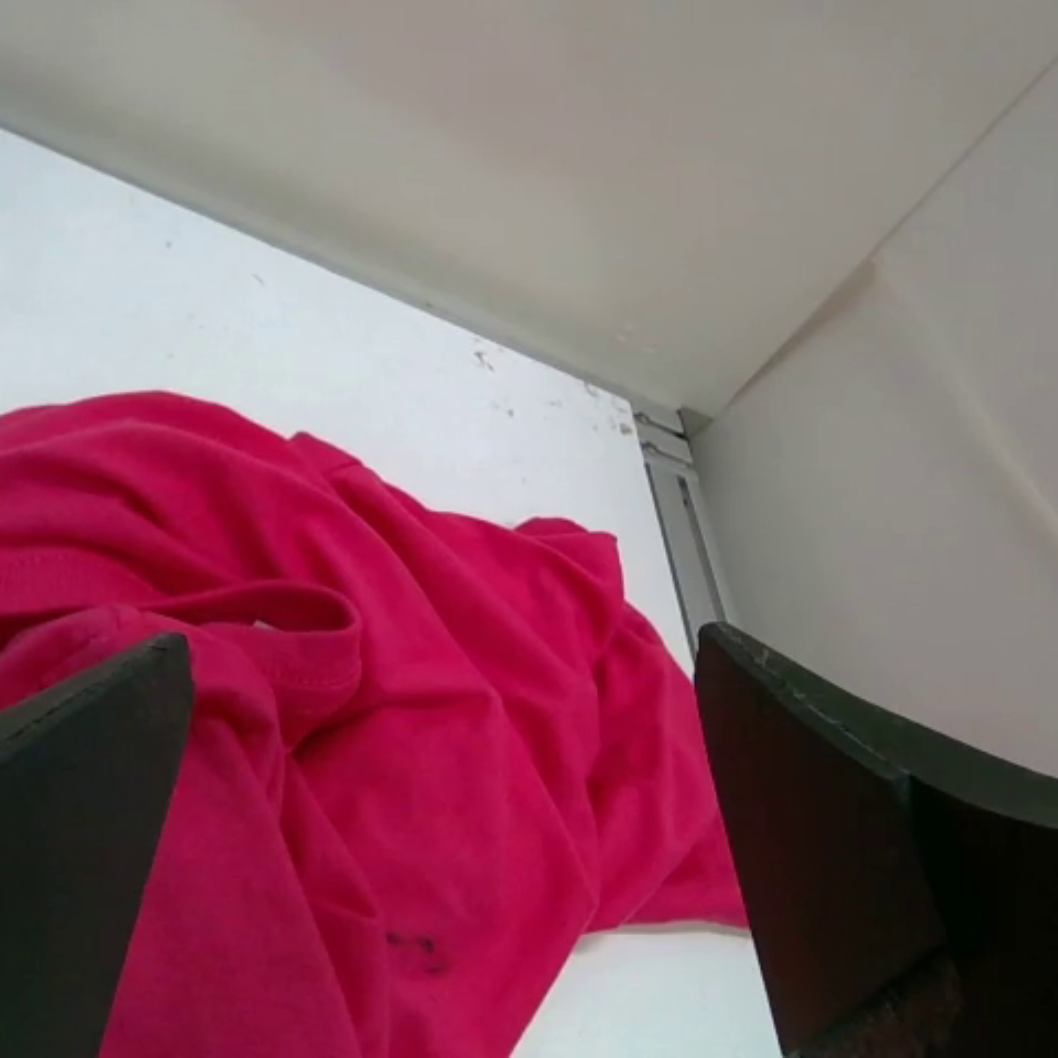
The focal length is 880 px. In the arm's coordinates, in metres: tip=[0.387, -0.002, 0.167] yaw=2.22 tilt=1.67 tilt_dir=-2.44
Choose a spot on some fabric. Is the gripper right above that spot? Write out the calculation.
Fabric: at (448, 776)
Going straight down, the gripper lands at: (272, 868)
Gap right in the picture ≈ 0.054 m
Gap up in the picture ≈ 0.048 m
Picture right, in the arm's axes = (cos(yaw), sin(yaw)) = (cos(2.22), sin(2.22)) = (-0.605, 0.797)
Picture up, in the arm's axes = (-sin(yaw), cos(yaw)) = (-0.797, -0.605)
Move = gap right · picture right + gap up · picture up = 0.054 · (-0.605, 0.797) + 0.048 · (-0.797, -0.605) = (-0.071, 0.014) m
New position = tip + move = (0.387, -0.002) + (-0.071, 0.014) = (0.316, 0.012) m
Length of the move = √((-0.071)² + 0.014²) = 0.072 m
Lined up (within 0.02 m)? 0.072 ≥ 0.02, so no
